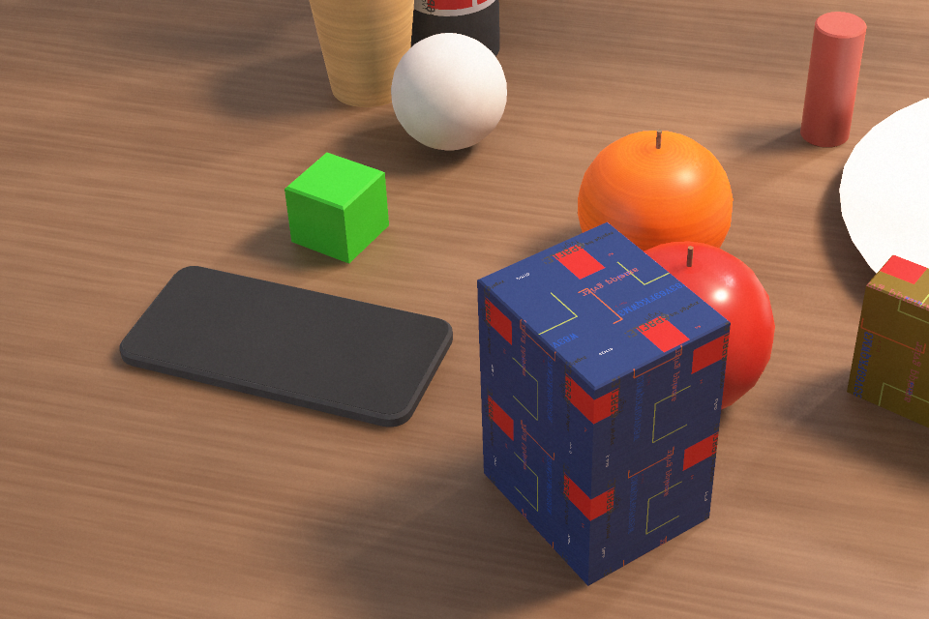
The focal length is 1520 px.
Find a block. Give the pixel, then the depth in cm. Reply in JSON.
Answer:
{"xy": [337, 207], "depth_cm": 78.9}

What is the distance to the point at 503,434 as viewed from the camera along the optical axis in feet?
2.153

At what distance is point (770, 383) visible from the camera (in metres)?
0.733

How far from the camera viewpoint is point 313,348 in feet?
2.460

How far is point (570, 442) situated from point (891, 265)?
190 mm

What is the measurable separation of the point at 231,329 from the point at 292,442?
3.18 inches

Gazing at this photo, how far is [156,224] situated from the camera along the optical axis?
0.844 meters

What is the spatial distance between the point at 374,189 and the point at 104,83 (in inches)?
9.68

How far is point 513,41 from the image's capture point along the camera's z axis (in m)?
0.980

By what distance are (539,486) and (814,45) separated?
34.1 cm

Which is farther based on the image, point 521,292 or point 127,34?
point 127,34

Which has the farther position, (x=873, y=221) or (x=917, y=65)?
(x=917, y=65)

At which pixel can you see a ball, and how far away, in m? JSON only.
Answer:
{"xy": [449, 91], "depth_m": 0.842}

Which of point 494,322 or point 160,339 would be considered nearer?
point 494,322

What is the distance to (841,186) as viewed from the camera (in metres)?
0.823

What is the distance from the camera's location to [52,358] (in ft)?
2.503

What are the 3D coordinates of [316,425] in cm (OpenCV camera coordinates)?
(-7.0, 5.5, 72.1)

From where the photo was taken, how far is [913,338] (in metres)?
0.682

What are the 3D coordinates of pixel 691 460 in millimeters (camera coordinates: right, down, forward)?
(94, 63, 634)
